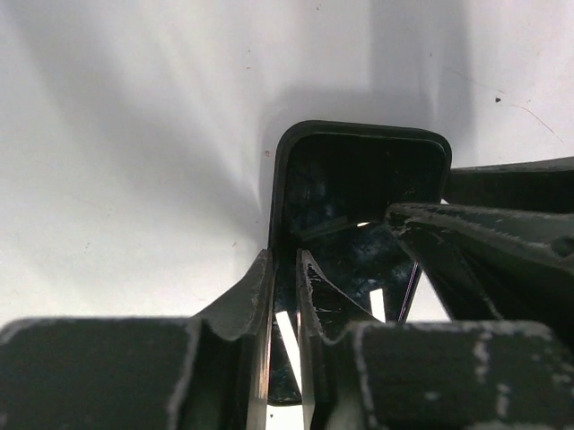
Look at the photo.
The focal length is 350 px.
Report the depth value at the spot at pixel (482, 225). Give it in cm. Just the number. 9.7
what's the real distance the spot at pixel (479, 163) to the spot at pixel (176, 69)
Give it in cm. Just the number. 13.7
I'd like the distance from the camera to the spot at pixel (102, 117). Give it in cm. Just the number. 12.0
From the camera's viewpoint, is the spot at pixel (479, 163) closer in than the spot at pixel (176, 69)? Nope.
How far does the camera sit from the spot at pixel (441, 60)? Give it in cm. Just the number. 13.8
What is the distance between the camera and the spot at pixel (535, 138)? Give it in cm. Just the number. 16.4
